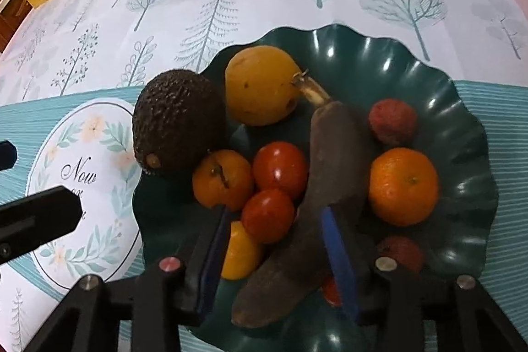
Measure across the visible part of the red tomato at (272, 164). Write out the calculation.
Real size ~ 3.3 cm
Endpoints: (254, 159), (307, 176)
Apparent size = sqrt((307 - 254)**2 + (176 - 159)**2) = 56 px
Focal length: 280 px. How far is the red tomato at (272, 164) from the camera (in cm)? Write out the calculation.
Depth = focal length * real size / apparent size = 280 * 3.3 / 56 = 16.5 cm
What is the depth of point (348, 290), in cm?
7.5
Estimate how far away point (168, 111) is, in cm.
14.6
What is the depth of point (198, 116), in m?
0.155
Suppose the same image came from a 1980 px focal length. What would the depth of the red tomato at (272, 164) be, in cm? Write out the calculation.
Depth = focal length * real size / apparent size = 1980 * 3.3 / 56 = 116.7 cm
